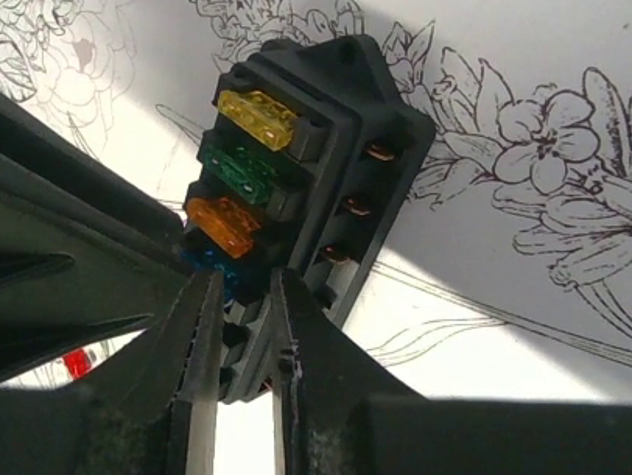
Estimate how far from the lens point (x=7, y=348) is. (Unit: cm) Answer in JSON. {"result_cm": 13.5}
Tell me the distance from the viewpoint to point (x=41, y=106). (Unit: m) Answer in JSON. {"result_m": 0.247}
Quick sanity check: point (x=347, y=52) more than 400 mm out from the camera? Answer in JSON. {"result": false}
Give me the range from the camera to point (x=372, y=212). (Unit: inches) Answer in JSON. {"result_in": 5.9}
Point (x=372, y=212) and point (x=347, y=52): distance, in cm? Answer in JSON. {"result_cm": 3.9}
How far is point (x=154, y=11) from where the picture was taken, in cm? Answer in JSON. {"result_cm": 19.3}
